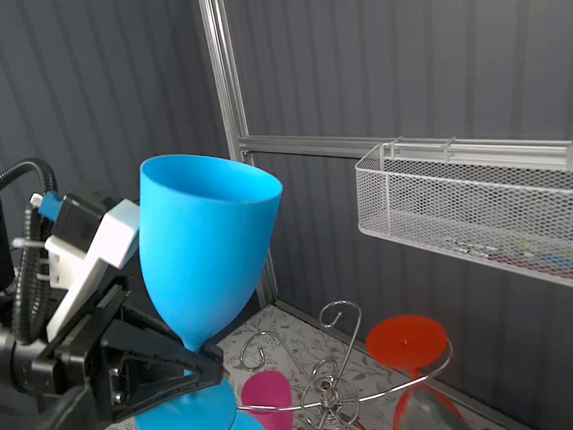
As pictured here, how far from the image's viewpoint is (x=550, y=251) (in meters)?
0.448

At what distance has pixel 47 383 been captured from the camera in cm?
18.0

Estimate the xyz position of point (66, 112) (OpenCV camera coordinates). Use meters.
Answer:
(-0.432, -0.187, 0.632)

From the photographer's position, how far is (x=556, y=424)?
62.7 centimetres

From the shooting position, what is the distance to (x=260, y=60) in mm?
788

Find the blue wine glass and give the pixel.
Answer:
(206, 251)

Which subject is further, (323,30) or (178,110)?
(178,110)

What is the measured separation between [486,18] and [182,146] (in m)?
0.623

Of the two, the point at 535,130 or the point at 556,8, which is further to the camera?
the point at 535,130

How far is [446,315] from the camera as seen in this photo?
0.697m

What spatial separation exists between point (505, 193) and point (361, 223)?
0.656 ft

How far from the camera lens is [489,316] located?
2.094 feet

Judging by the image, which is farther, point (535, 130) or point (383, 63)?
point (383, 63)

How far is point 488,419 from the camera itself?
658mm

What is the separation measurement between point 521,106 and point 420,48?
15.9 cm

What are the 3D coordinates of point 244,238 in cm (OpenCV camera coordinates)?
(-2.2, 1.1, 17.2)

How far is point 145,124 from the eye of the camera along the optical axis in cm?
74.7

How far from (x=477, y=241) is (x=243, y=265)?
1.343 ft
